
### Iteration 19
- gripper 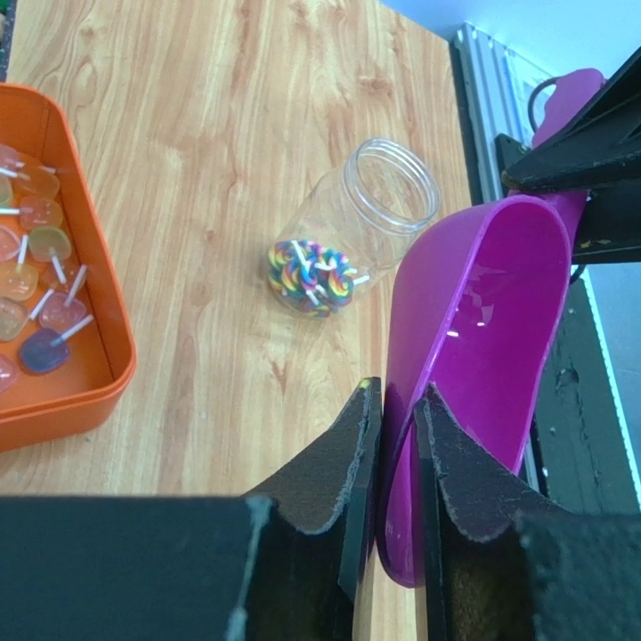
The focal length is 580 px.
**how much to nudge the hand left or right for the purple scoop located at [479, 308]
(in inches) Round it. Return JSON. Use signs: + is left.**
{"left_in": -1}


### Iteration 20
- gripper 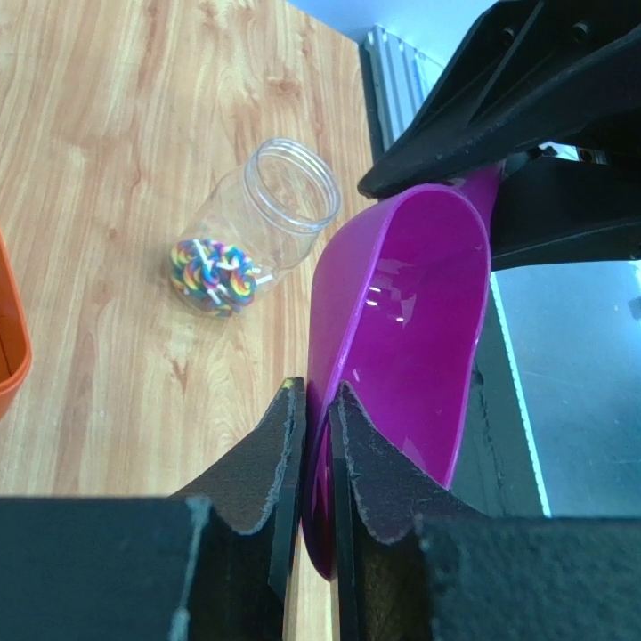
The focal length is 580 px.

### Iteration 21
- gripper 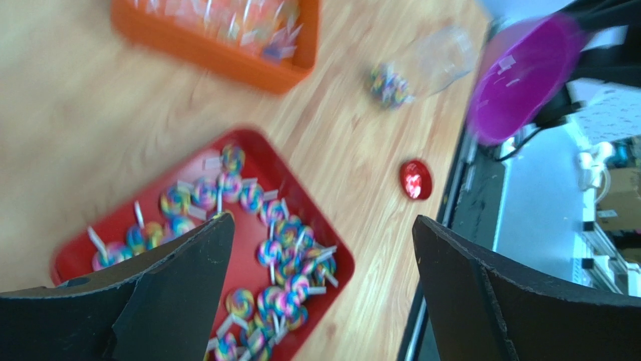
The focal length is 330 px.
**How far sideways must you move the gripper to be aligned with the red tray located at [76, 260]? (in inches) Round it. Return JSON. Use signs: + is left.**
{"left_in": 8}

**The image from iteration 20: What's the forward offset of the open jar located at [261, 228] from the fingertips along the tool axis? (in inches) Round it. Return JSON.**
{"estimate_in": 8}

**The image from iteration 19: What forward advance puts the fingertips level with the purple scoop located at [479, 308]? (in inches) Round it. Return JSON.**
{"estimate_in": 2}

